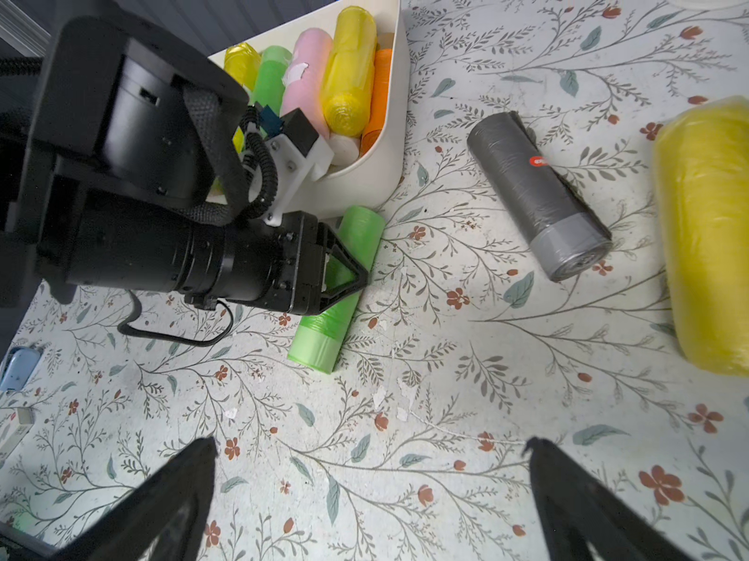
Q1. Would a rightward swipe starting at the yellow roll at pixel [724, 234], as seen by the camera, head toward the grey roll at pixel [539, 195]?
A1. no

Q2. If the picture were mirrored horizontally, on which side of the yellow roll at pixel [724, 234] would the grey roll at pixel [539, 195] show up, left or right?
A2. right

